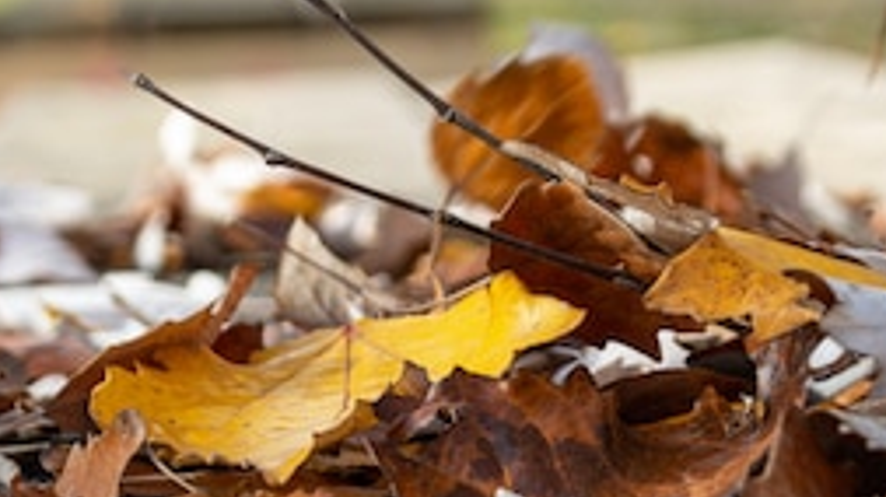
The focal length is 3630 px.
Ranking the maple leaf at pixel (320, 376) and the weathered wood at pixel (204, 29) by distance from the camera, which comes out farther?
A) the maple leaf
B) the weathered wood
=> B
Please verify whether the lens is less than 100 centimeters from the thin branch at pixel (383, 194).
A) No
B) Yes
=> B
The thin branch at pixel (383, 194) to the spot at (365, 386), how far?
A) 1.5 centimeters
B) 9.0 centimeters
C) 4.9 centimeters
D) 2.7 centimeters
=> C
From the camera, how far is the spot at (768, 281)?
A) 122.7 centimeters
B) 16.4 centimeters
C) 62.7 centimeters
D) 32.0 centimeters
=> C
